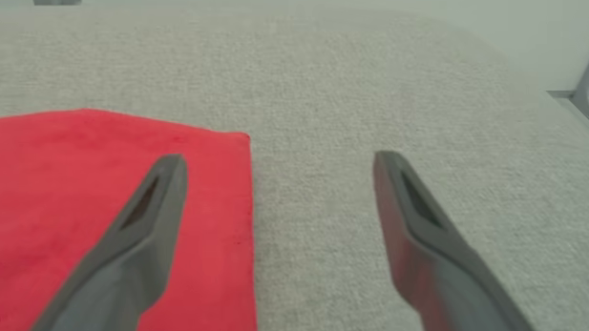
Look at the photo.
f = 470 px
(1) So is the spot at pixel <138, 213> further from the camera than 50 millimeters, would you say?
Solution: yes
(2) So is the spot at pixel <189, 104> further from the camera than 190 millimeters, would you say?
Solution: yes
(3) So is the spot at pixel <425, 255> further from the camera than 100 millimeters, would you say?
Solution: no
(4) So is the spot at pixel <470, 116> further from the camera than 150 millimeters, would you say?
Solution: yes
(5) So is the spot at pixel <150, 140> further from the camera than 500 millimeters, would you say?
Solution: no
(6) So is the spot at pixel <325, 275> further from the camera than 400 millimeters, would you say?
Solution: no
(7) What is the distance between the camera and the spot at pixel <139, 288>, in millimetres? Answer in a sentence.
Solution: The distance between the lens and the spot at pixel <139, 288> is 83 millimeters.
